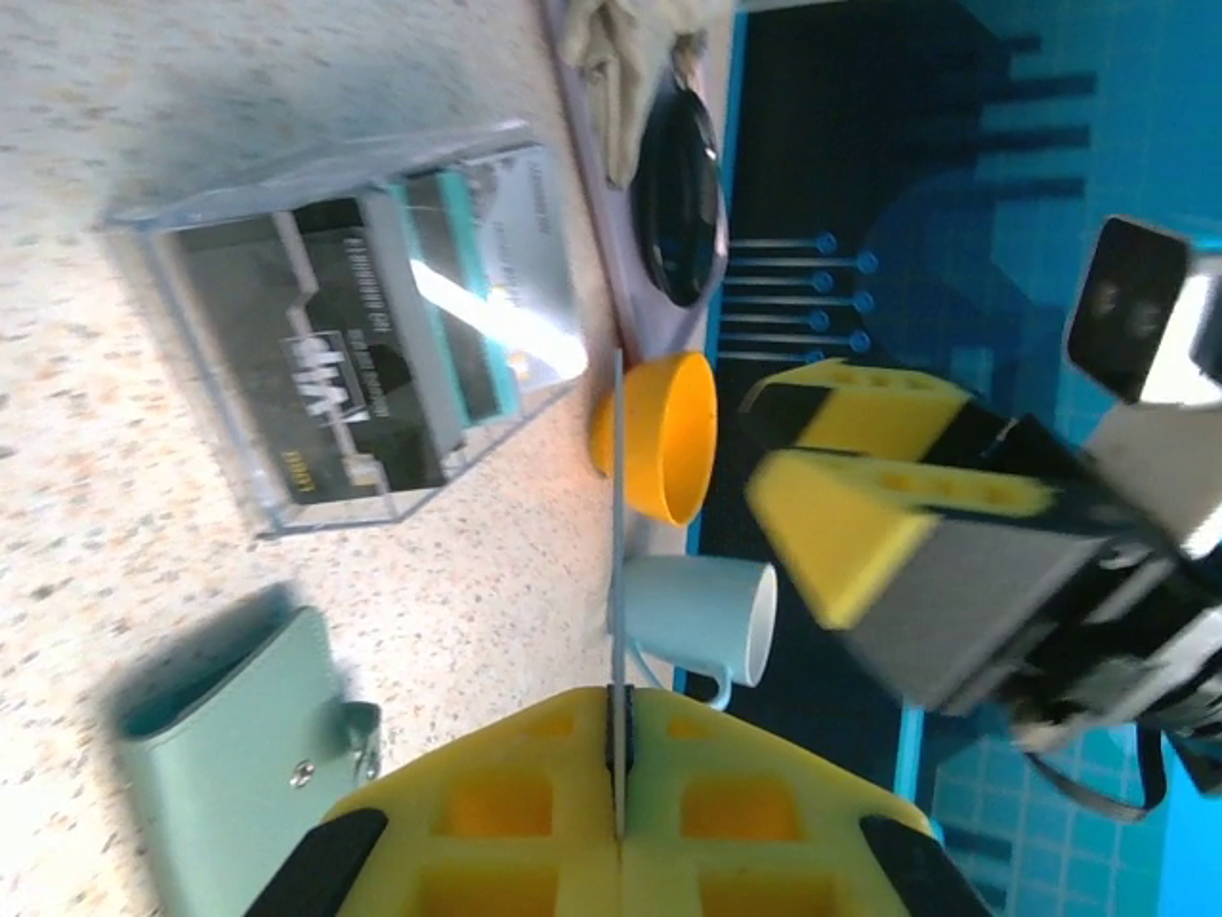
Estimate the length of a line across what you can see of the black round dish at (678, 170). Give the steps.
True size ≈ 15.8 cm
Opposite edges: (666, 77), (684, 308)
Size in the image = √((684 - 666)² + (308 - 77)²) = 232 px
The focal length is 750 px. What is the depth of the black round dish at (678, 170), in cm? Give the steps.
Distance from the camera = focal length · true size / size in the image = 750 · 15.8 / 232 = 51.1 cm
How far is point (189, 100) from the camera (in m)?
0.208
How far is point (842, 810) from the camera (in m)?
0.062
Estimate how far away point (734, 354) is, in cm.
74.6
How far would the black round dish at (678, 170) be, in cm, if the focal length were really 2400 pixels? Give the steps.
Distance from the camera = focal length · true size / size in the image = 2400 · 15.8 / 232 = 163.4 cm
